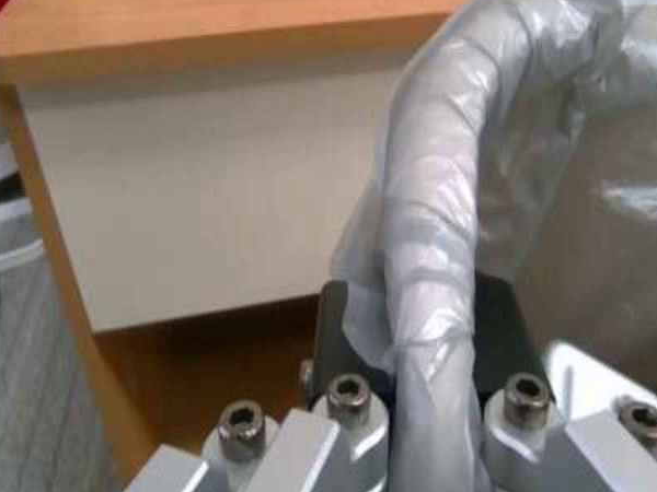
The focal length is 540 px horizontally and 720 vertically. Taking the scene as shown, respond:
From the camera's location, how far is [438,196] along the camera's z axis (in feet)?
0.317

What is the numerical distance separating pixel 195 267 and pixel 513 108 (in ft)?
0.972

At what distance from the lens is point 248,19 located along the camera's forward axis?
310 millimetres

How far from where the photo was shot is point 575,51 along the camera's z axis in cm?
11.5

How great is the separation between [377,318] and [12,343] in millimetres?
832

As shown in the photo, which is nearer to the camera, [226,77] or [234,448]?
[234,448]

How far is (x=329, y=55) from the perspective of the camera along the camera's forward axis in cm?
32.1

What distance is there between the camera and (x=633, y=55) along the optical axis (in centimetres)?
11.7

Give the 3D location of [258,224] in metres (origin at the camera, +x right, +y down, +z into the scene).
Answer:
(-0.048, -0.011, 0.374)

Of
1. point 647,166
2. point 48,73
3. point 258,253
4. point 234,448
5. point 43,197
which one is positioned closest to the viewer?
point 234,448

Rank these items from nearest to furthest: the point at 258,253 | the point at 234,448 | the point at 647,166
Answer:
the point at 234,448
the point at 647,166
the point at 258,253

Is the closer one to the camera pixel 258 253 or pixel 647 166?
pixel 647 166

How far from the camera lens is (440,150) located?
99 mm

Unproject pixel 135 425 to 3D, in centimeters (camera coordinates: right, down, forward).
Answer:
(-16.9, 11.9, 47.8)

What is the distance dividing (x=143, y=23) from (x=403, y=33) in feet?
0.485

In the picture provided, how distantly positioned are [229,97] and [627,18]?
0.245m

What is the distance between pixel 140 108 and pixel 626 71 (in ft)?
0.884

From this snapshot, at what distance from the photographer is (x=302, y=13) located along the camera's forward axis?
1.023 ft

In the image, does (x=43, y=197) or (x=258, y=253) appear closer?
(x=43, y=197)

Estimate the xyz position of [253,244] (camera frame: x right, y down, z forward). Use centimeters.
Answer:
(-5.2, -0.1, 38.0)

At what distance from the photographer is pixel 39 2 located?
34.1 centimetres

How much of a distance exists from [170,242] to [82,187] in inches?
2.34

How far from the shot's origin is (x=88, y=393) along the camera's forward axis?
0.732m
